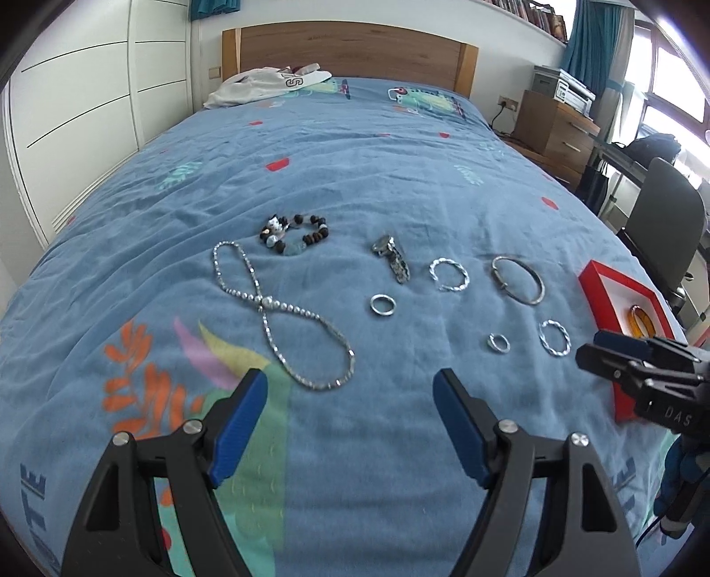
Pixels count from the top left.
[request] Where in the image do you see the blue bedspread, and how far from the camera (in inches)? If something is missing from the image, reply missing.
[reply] x=355, y=178, 13.8 inches
